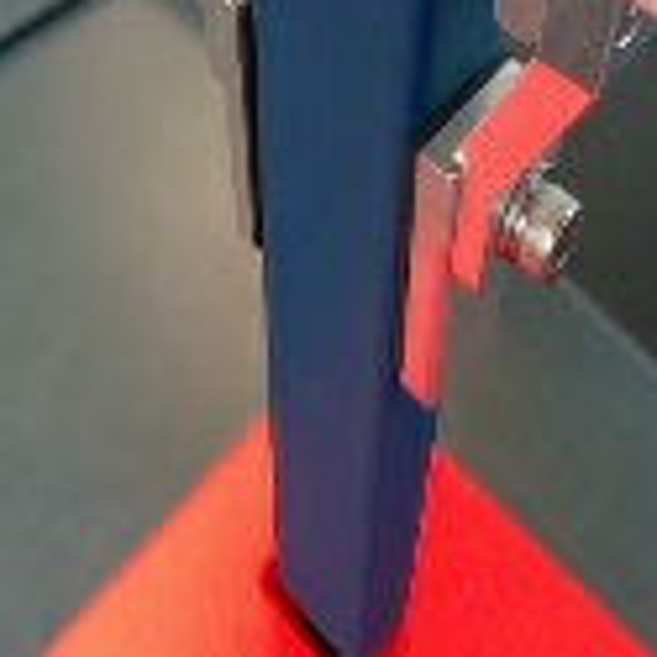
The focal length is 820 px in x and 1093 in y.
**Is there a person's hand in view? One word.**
No

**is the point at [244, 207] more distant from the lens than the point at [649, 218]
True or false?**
false

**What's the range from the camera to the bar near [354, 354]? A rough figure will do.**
roughly 0.15 m

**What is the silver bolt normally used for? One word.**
Fastening

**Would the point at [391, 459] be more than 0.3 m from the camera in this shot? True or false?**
false

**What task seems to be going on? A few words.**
Gripping or positioning a blue bar

